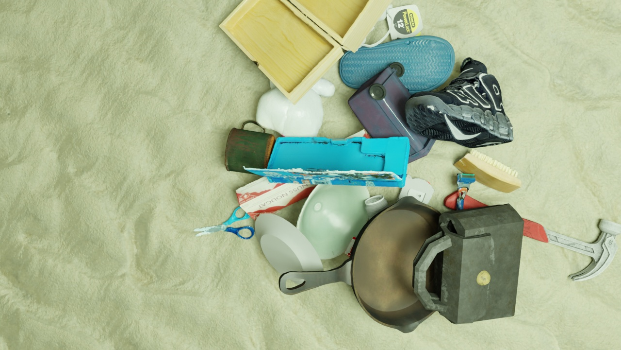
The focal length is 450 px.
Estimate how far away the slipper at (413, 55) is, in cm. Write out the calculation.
Edges: (340, 77), (454, 58)
Physical size across the view ~ 21.8 cm
Apparent size = sqrt((454 - 340)**2 + (77 - 58)**2) = 116 px
Depth = focal length * physical size / apparent size = 450 * 21.8 / 116 = 84.6 cm
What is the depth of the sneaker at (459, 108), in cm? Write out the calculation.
Edges: (405, 118), (509, 118)
Physical size across the view ~ 17.8 cm
Apparent size = 509 - 405 = 104 px
Depth = focal length * physical size / apparent size = 450 * 17.8 / 104 = 77.0 cm
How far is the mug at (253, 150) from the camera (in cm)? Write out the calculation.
Edges: (250, 120), (250, 173)
Physical size across the view ~ 10.2 cm
Apparent size = 173 - 120 = 53 px
Depth = focal length * physical size / apparent size = 450 * 10.2 / 53 = 86.6 cm
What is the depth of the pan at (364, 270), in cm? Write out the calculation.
Edges: (279, 289), (439, 213)
Physical size across the view ~ 31.4 cm
Apparent size = sqrt((439 - 279)**2 + (289 - 213)**2) = 177 px
Depth = focal length * physical size / apparent size = 450 * 31.4 / 177 = 79.8 cm
